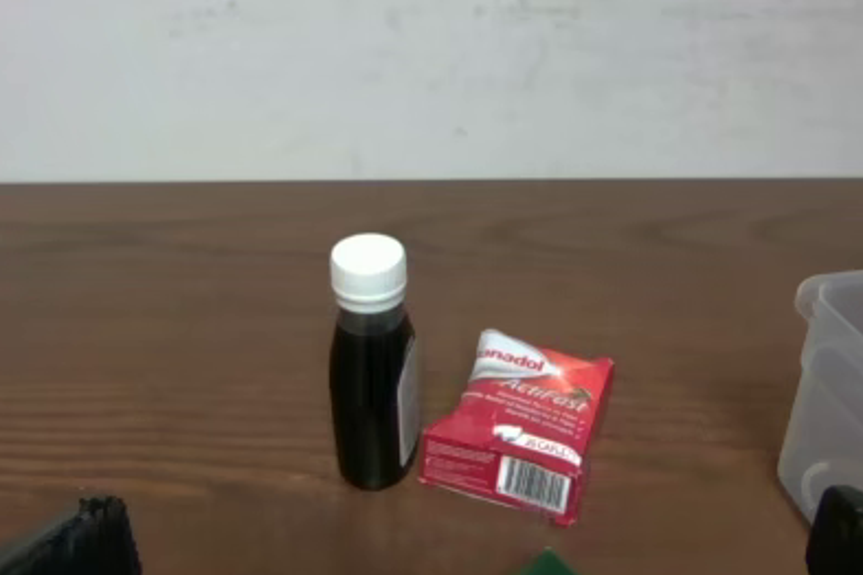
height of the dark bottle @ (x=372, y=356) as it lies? 113 mm.
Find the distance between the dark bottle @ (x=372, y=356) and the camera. 286 mm.
